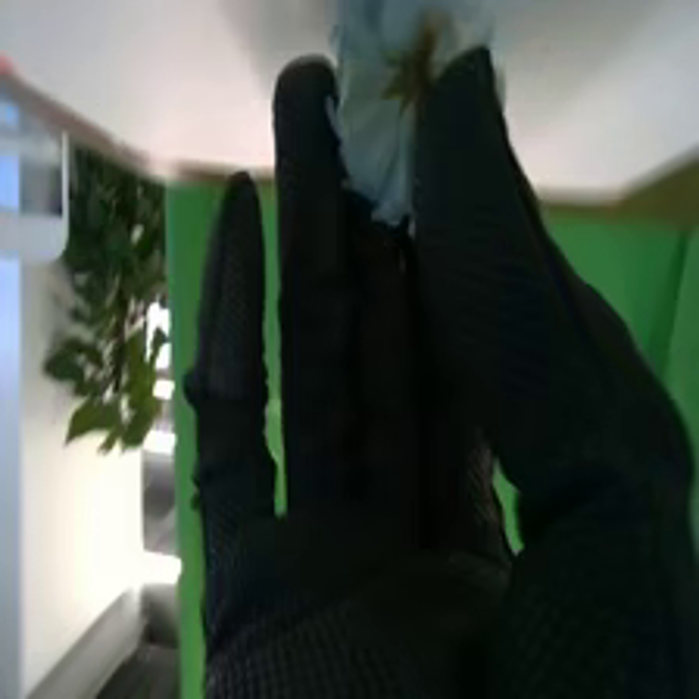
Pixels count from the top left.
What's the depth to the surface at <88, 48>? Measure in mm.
139 millimetres.
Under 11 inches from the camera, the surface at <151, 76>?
Yes.
